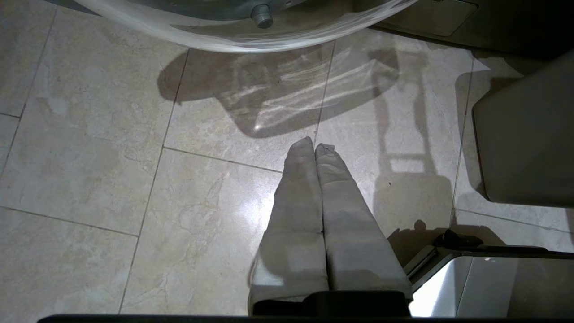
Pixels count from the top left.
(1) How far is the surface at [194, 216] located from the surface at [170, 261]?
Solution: roughly 11.2 centimetres
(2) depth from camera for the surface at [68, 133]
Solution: roughly 67.6 centimetres
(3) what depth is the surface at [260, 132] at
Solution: roughly 68.0 centimetres
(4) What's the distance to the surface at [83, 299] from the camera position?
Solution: roughly 64.1 centimetres
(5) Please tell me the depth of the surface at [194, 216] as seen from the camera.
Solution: roughly 65.7 centimetres
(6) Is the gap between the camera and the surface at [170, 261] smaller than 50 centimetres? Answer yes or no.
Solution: no
